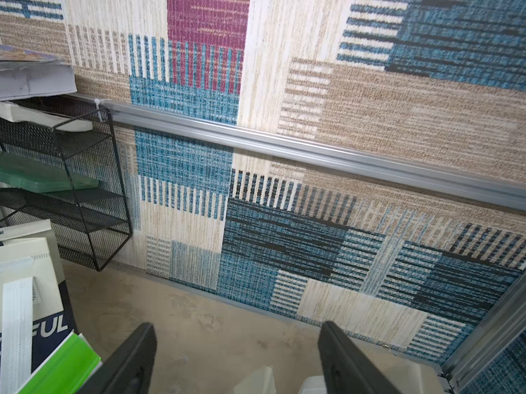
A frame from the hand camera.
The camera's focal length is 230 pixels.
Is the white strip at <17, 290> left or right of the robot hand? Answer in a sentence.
For the white strip at <17, 290>, it's left.
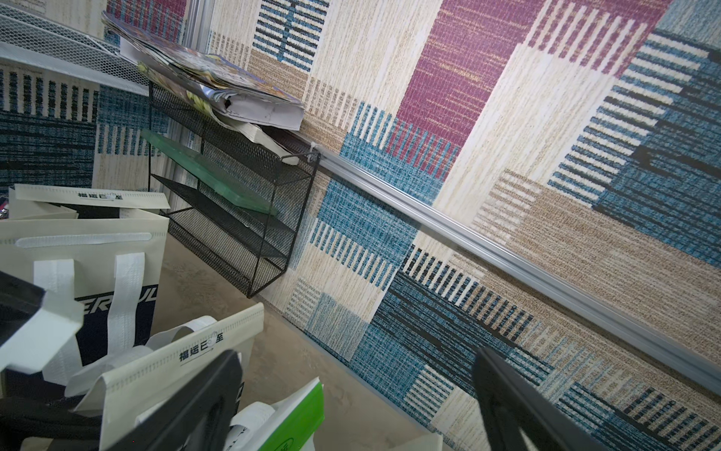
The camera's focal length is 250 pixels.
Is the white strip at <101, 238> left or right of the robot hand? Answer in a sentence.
For the white strip at <101, 238>, it's left.
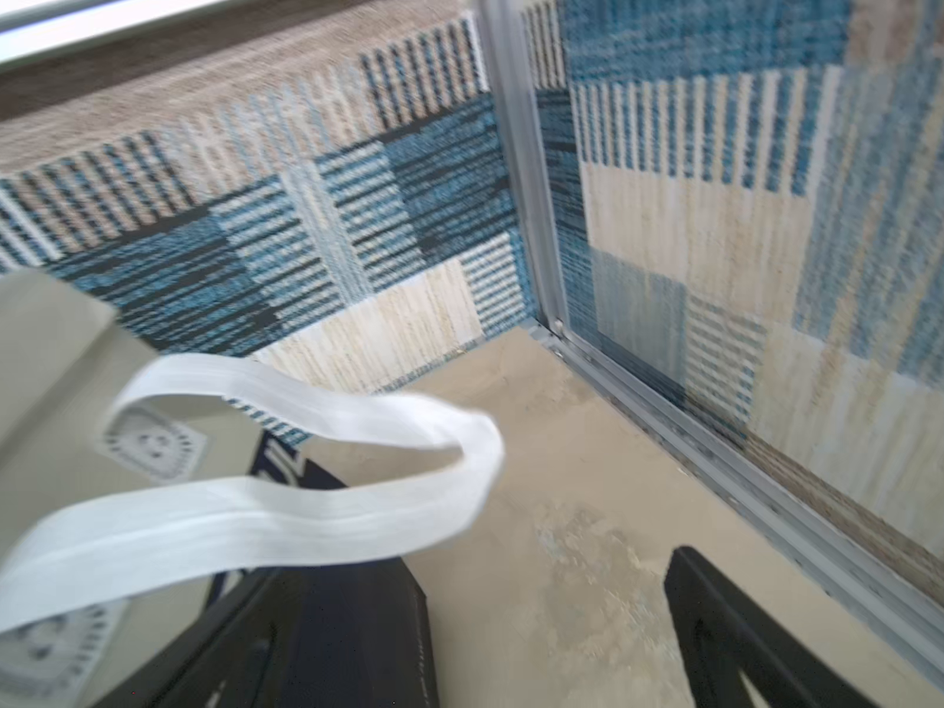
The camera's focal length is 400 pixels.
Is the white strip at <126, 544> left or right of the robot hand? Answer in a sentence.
For the white strip at <126, 544>, it's left.
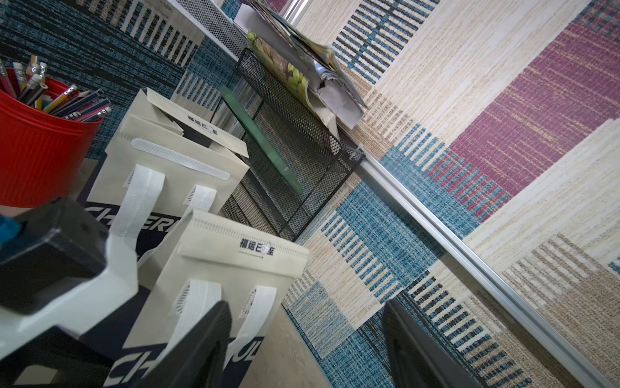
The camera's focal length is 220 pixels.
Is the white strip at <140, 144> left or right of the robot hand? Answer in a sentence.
For the white strip at <140, 144>, it's left.
